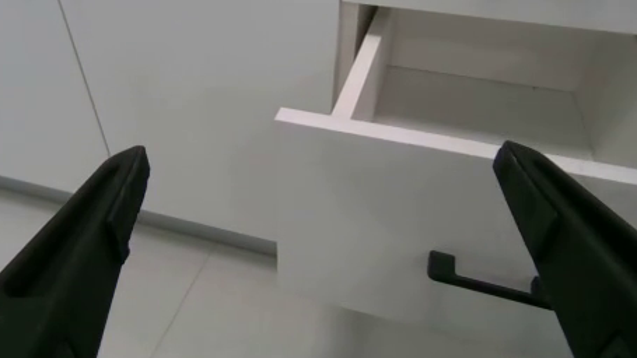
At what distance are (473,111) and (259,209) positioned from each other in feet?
1.174

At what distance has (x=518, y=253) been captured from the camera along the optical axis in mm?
346

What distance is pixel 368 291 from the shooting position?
1.373 ft

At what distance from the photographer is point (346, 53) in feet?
1.815

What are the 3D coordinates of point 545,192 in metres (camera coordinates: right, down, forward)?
(0.053, 0.003, 0.110)

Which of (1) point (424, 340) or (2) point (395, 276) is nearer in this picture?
(2) point (395, 276)

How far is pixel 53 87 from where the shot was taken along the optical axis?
0.696 metres

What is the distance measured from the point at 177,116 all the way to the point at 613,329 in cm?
65.4

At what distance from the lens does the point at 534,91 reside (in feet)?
2.267

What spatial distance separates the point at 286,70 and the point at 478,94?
291 mm

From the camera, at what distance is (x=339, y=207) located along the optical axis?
0.362m

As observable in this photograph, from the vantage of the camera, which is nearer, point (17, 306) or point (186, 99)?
point (17, 306)

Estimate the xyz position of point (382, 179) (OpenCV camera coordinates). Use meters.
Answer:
(0.046, 0.000, 0.334)

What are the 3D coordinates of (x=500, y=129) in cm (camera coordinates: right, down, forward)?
(24.4, -6.7, 63.1)

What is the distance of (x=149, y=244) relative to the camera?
34.61 inches

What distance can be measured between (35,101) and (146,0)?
310mm

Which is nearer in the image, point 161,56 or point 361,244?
point 361,244

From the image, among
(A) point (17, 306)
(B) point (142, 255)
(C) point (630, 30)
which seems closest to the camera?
(A) point (17, 306)

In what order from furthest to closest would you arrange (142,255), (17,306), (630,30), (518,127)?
(142,255) → (518,127) → (630,30) → (17,306)

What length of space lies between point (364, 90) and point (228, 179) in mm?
328

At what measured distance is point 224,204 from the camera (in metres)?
0.760

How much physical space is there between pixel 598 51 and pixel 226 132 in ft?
1.728

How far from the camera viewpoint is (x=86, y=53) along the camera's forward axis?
2.102 feet
